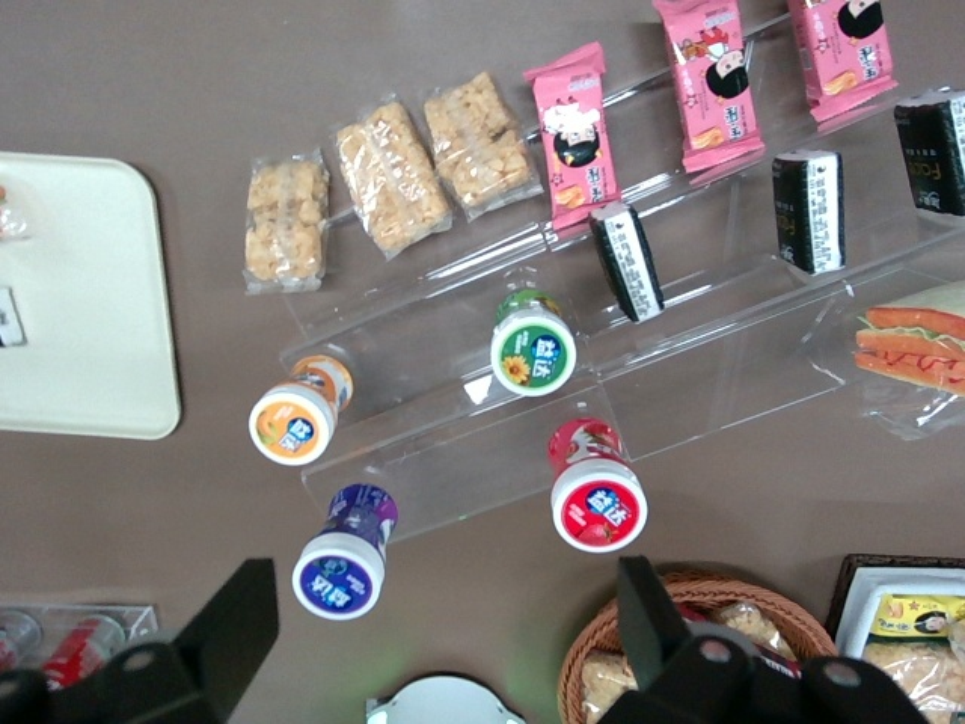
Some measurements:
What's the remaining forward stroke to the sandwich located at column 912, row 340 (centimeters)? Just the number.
19.9
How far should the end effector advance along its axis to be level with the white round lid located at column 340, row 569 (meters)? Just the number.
0.186
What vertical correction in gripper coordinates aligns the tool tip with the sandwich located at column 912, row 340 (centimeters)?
4.2 up
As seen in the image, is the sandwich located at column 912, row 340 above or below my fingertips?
above
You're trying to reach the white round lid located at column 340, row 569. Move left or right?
left
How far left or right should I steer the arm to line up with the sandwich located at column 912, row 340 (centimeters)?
26.3 to the right
